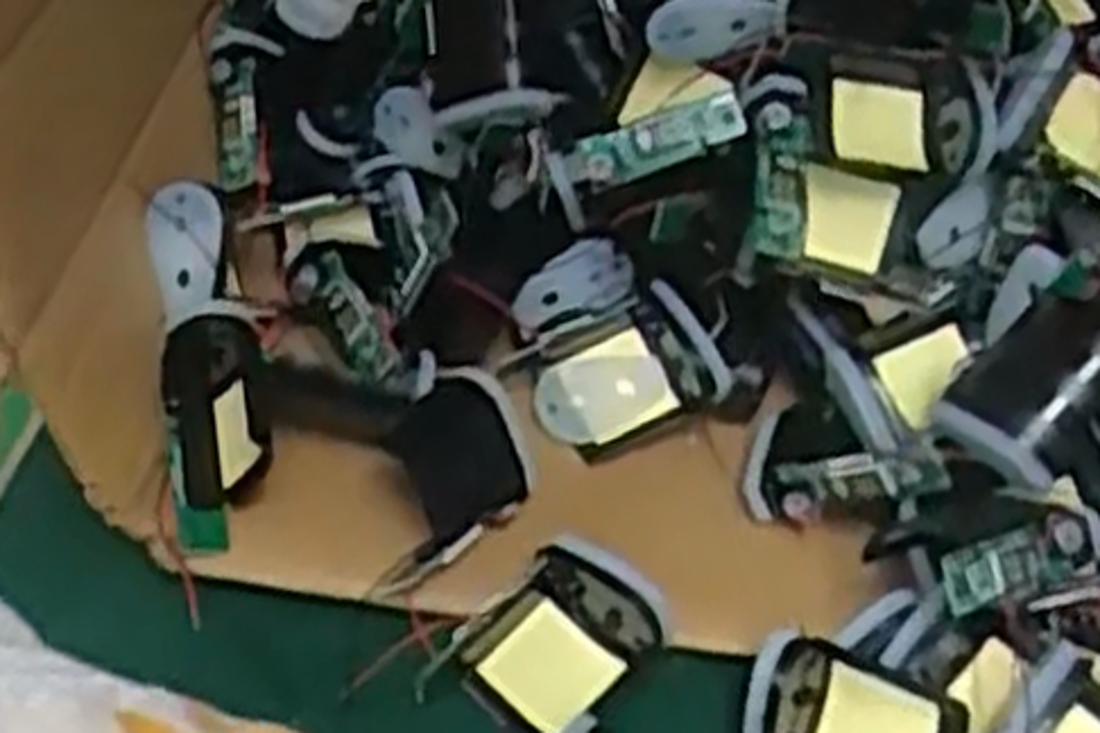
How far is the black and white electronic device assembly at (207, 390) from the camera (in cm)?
43.1
